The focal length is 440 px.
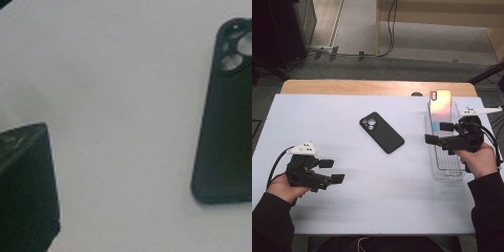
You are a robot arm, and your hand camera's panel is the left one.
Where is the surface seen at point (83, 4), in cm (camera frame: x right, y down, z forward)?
(-4.5, -13.5, 51.3)

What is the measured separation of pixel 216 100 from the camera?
301 millimetres

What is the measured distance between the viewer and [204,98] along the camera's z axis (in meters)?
0.322

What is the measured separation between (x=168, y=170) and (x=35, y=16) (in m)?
0.328

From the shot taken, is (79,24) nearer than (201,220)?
No

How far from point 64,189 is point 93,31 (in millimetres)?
195

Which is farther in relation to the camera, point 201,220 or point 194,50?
point 194,50

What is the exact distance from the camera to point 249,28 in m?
0.331

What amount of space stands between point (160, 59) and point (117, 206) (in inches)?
5.67

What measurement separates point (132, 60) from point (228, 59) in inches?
4.08

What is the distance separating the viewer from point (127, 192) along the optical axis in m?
0.302

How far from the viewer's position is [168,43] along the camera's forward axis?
1.280 feet

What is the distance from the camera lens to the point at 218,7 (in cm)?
38.8

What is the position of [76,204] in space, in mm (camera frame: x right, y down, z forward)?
(-33, 56, 318)

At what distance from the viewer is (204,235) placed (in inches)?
9.81

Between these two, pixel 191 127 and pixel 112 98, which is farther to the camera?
pixel 112 98

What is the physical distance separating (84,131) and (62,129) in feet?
0.081

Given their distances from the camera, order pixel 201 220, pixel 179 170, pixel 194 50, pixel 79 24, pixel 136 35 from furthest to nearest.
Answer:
pixel 79 24, pixel 136 35, pixel 194 50, pixel 179 170, pixel 201 220

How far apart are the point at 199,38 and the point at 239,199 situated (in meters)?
0.171

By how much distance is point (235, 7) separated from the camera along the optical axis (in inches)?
14.92

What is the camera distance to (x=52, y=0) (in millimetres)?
557

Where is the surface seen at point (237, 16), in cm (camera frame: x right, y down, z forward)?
(9.5, -9.4, 36.7)

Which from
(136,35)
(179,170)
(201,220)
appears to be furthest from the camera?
(136,35)
